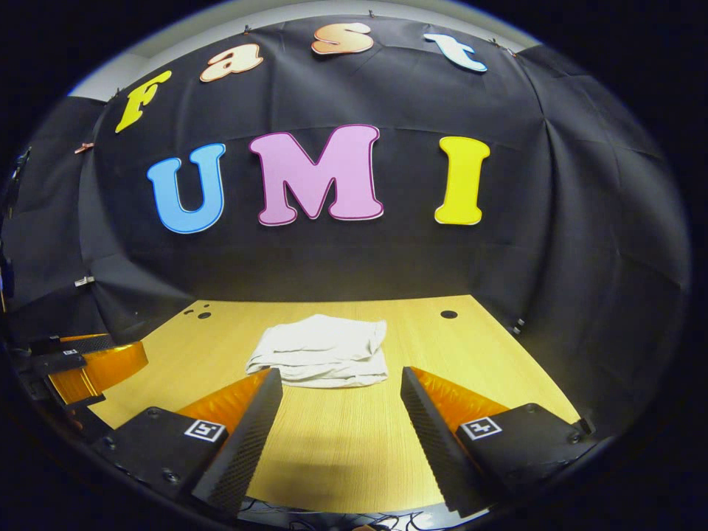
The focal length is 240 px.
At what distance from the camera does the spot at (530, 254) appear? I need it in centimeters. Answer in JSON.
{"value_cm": 67.5}
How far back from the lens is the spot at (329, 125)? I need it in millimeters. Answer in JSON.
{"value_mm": 519}
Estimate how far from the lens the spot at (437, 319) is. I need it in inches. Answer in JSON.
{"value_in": 25.9}
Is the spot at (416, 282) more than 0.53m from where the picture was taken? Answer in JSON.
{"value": true}
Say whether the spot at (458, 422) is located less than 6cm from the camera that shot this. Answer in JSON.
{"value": false}
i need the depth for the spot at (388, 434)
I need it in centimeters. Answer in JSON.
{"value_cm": 29.2}
